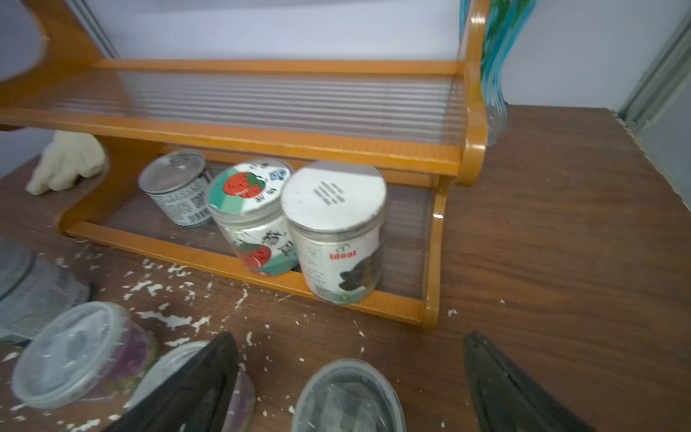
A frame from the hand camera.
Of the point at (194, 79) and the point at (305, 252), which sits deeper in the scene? The point at (194, 79).
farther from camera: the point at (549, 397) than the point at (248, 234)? Nope.
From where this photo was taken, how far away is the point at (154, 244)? 296 millimeters.
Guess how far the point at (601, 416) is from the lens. 186 millimeters.
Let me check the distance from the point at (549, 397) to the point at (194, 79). 349 millimeters.
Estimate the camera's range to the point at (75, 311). 203 millimeters.
